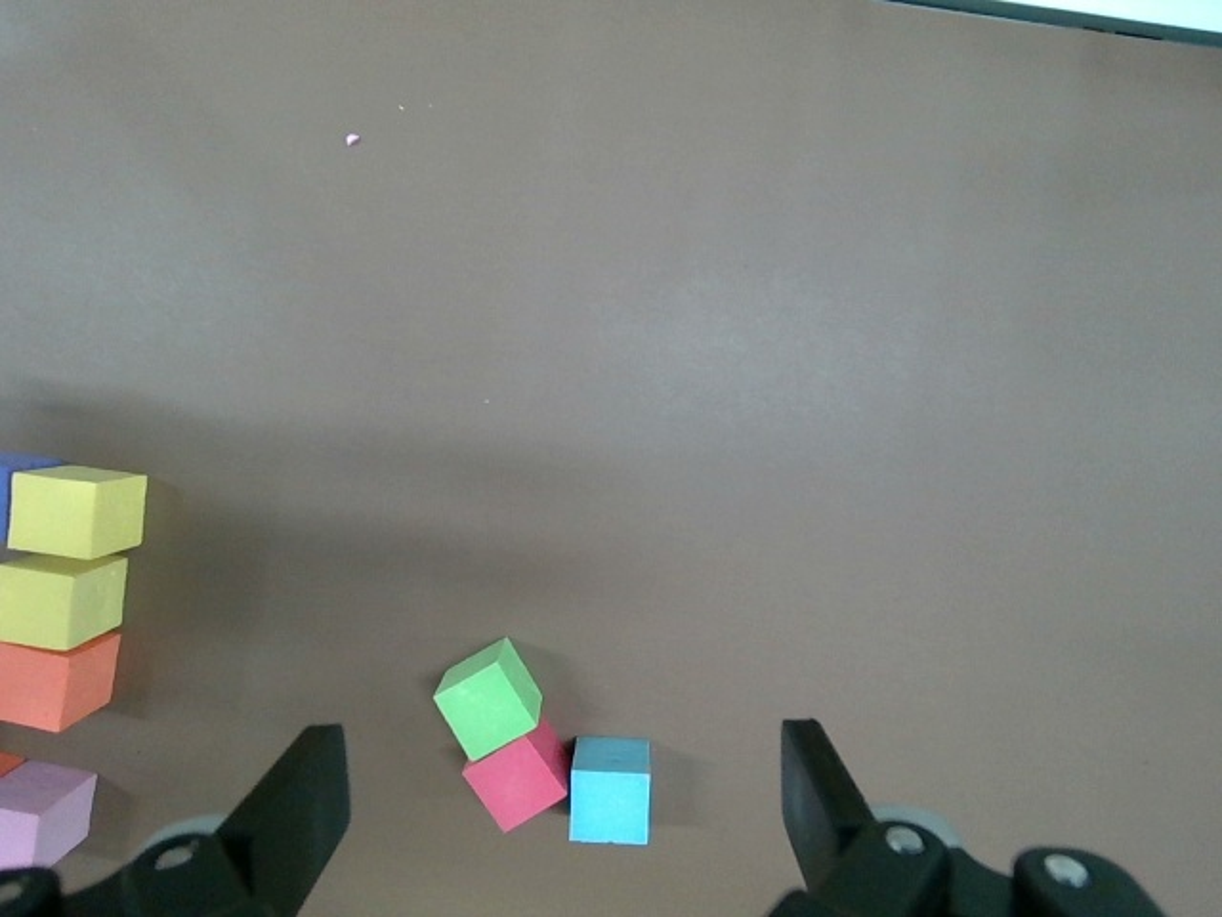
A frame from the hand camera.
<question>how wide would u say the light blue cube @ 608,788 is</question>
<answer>2.4 in</answer>
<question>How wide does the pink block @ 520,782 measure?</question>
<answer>2.9 in</answer>
